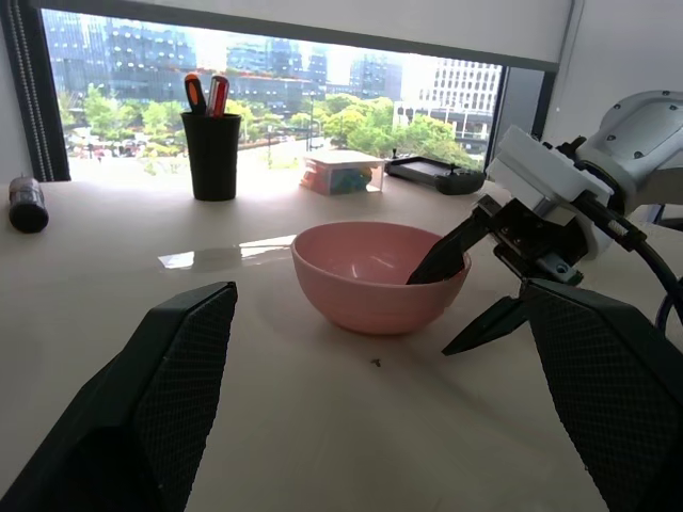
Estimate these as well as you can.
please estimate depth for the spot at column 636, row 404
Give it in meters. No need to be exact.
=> 0.06
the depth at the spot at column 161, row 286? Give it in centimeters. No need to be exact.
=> 35
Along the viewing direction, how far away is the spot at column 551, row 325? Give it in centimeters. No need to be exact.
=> 9
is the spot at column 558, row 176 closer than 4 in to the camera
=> No
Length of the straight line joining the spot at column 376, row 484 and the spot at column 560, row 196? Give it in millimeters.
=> 160
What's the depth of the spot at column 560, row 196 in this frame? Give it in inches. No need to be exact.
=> 8
